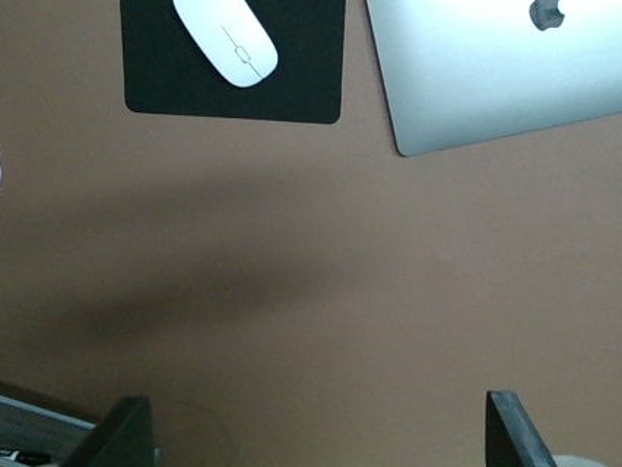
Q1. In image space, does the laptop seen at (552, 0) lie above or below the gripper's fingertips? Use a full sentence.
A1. In the picture, the laptop seen at (552, 0) is above the gripper's fingertips.

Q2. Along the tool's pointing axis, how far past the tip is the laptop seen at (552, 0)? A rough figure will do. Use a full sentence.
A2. In the gripper's forward direction, the gap from the tips to the laptop seen at (552, 0) measures 351 millimeters.

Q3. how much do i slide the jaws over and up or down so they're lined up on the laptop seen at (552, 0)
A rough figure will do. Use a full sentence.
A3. The sideways and vertical offset from the gripper's axis to the laptop seen at (552, 0) is 181 millimeters to the right and 202 millimeters up.

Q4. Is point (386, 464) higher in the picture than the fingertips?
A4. No.

